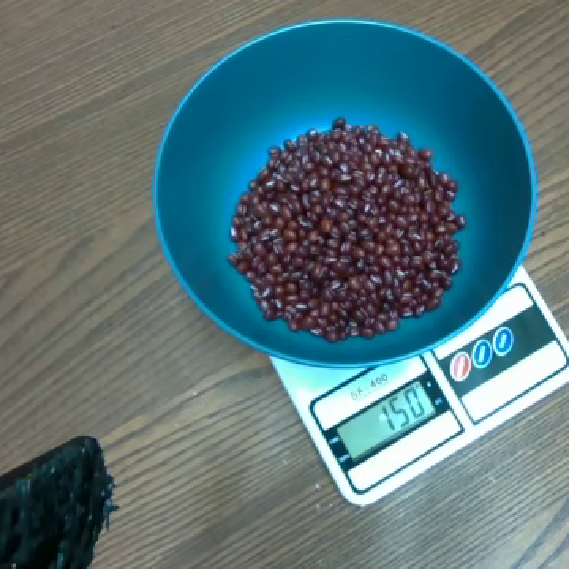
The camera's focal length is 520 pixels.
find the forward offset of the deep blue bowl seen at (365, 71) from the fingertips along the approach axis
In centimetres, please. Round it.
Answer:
22
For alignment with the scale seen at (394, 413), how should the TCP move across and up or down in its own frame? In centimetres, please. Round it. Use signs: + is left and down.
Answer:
[-2, +11]
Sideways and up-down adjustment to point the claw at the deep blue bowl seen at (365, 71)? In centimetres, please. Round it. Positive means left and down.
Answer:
[+0, -5]
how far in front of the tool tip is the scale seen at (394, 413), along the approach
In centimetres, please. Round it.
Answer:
15
